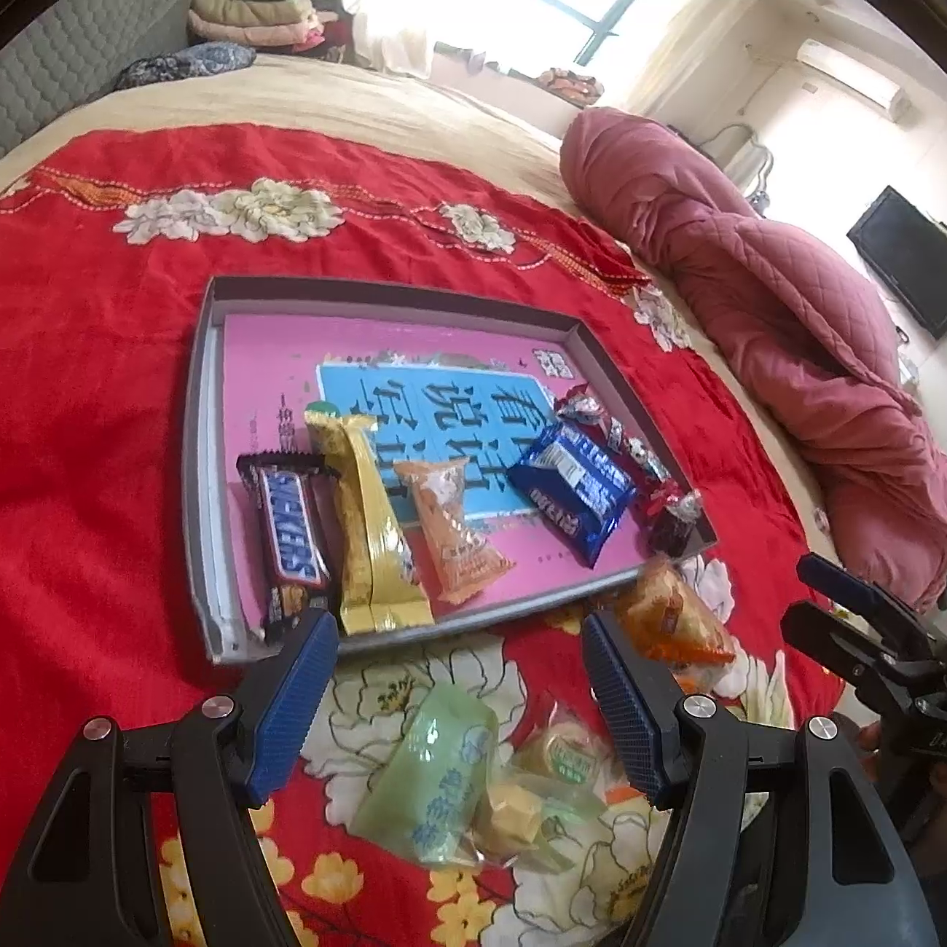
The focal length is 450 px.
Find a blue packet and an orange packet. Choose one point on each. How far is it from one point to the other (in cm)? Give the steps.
Blue packet: pixel (572, 492), depth ≈ 24.6 cm
Orange packet: pixel (452, 529), depth ≈ 19.7 cm
Offset across the image ≈ 6.8 cm
Depth offset = 24.6 - 19.7 = 4.9 cm
Straight-line distance = sqrt(offset across the image^2 + depth offset^2) = sqrt(6.8^2 + 4.9^2) = 8.4 cm
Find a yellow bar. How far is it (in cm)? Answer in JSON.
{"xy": [368, 532], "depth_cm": 17.1}
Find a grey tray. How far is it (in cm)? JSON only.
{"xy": [198, 452], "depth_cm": 17.4}
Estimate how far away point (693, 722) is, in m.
0.07
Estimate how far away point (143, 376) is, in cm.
18.7
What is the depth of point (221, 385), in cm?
21.2
